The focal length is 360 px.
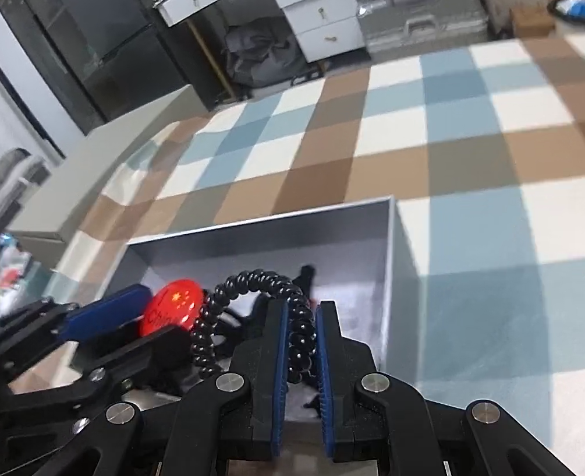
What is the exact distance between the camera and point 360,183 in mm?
275

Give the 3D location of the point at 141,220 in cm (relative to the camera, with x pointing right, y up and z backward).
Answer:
(-18.3, 1.9, -40.8)

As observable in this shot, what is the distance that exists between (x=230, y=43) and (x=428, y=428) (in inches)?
83.18

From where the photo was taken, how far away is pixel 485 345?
0.15m

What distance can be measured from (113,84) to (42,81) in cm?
81.6

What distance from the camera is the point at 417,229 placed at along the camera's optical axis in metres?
0.22

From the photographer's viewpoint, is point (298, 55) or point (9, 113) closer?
point (298, 55)

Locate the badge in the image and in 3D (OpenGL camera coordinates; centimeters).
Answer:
(171, 306), at (-6.5, -3.7, -18.2)

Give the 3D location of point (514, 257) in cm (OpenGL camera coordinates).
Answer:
(12.4, -1.2, -17.3)

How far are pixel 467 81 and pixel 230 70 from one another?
1846mm

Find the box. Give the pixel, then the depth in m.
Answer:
[350, 233], 0.172 m

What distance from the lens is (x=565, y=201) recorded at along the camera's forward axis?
6.91 inches

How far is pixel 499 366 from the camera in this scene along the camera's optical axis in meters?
0.14

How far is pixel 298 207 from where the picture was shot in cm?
29.0

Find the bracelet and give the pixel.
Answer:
(258,296)

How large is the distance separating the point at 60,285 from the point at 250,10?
6.652ft

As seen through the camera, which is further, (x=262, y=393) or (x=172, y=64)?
(x=172, y=64)

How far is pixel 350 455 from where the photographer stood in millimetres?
68

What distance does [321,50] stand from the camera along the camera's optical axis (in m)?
1.53

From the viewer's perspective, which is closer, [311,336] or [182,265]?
[311,336]
